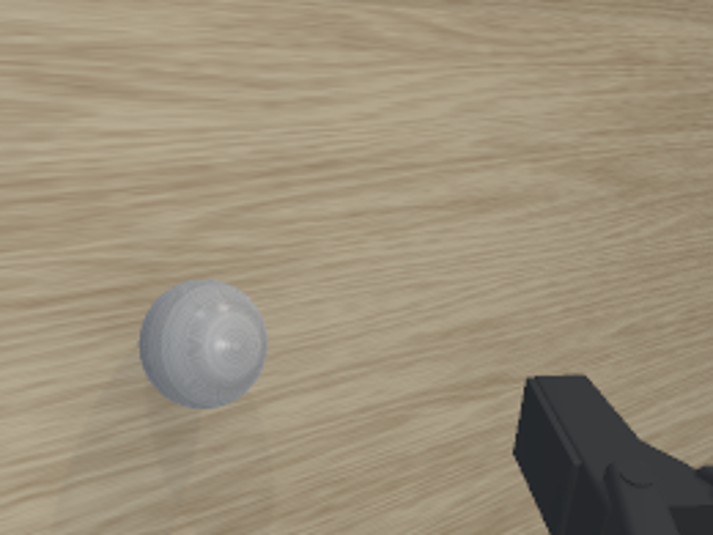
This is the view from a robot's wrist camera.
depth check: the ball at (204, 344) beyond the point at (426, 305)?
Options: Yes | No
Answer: No
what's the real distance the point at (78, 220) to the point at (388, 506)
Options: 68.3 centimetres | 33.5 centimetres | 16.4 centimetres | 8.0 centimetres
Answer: 16.4 centimetres
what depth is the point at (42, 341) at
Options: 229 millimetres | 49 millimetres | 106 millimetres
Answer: 229 millimetres
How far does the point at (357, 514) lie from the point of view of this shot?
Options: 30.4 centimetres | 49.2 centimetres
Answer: 30.4 centimetres
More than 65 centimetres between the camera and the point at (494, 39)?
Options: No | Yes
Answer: No
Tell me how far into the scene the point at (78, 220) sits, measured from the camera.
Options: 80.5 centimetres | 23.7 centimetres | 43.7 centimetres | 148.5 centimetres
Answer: 23.7 centimetres
